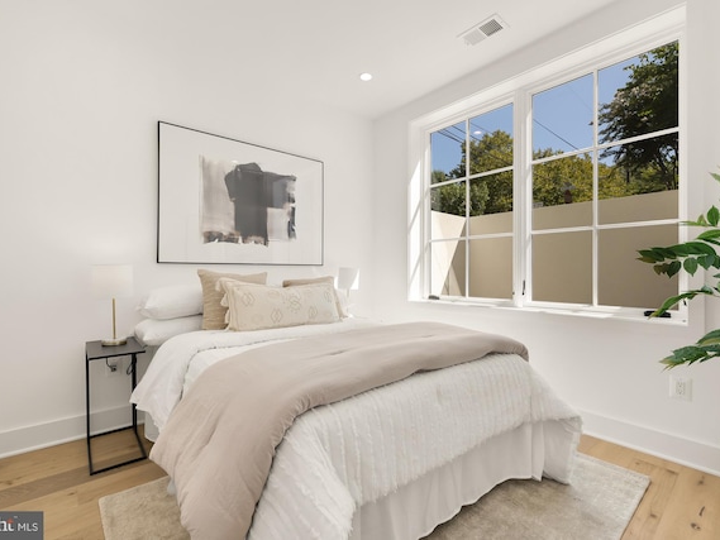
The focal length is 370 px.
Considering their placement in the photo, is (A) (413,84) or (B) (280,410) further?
(A) (413,84)

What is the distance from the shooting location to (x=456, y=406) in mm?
1505

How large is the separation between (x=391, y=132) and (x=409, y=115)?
0.27 metres

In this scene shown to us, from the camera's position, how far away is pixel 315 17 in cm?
239

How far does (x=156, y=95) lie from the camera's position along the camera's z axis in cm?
265

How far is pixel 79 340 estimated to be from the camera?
238 cm

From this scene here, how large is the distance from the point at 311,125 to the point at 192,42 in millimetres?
1198

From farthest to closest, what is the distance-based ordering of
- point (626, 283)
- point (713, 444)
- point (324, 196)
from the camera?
point (324, 196), point (626, 283), point (713, 444)

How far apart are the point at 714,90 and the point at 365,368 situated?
7.78 feet

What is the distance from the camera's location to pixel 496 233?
10.3ft

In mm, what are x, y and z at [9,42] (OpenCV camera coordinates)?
(-2028, -1317, 2157)

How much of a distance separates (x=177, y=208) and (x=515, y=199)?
257 cm

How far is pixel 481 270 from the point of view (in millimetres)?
3297

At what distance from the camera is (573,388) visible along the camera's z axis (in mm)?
2549

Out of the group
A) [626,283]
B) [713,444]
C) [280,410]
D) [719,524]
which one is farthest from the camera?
[626,283]

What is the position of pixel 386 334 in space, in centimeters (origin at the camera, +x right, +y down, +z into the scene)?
(14, 34, 197)

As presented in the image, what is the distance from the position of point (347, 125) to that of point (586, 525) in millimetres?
3584

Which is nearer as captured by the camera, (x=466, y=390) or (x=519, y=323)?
(x=466, y=390)

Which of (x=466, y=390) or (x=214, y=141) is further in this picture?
(x=214, y=141)

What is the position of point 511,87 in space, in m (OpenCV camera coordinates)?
(1.21, -1.46, 2.97)

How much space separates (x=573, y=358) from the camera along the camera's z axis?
2539 millimetres

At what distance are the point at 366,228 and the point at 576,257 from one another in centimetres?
202

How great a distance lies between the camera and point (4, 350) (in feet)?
7.10
